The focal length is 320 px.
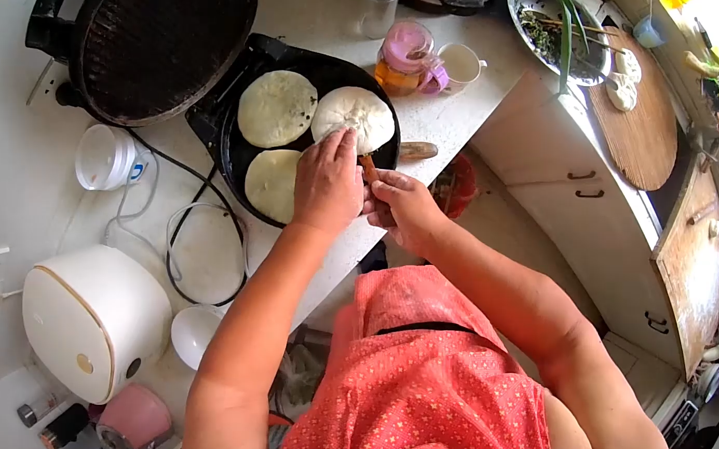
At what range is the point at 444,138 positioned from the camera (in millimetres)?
567

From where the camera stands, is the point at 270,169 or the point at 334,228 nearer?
the point at 334,228

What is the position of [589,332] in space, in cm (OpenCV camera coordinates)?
(27.0, 11.9, 28.5)

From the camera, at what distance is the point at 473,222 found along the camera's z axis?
1549 millimetres

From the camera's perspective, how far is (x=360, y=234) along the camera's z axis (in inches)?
22.69

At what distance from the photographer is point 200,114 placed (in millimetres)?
488

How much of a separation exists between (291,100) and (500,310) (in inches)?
17.27

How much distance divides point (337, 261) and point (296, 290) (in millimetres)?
217

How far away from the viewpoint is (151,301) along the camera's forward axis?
51.8 centimetres

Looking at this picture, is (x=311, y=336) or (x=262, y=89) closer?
(x=262, y=89)

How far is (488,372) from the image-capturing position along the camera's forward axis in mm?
312

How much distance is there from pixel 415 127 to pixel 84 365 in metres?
0.735

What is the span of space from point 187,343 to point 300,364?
2.304ft

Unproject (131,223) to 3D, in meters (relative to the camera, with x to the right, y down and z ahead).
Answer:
(-0.476, -0.007, 0.551)

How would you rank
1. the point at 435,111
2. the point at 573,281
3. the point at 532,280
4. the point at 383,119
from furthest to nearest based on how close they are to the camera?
the point at 573,281 → the point at 435,111 → the point at 383,119 → the point at 532,280

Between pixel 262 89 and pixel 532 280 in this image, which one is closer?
pixel 532 280

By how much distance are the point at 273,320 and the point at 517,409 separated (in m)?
0.265

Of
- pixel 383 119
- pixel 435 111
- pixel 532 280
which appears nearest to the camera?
pixel 532 280

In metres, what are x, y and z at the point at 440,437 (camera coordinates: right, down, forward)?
(0.070, 0.171, 0.214)

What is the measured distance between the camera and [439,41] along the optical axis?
0.571m

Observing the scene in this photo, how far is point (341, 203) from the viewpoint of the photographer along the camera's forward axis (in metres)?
0.389

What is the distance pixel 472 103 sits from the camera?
570 millimetres

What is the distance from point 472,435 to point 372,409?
0.104m
